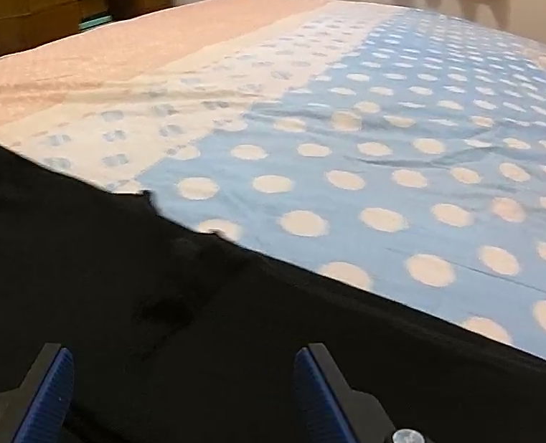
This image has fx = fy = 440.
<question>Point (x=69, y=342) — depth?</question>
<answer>Approx. 197 mm.</answer>
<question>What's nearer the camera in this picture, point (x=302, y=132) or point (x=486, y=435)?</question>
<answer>Point (x=486, y=435).</answer>
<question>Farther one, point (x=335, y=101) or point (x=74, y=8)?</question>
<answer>Point (x=74, y=8).</answer>
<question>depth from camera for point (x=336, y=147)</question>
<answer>Approx. 398 mm.</answer>
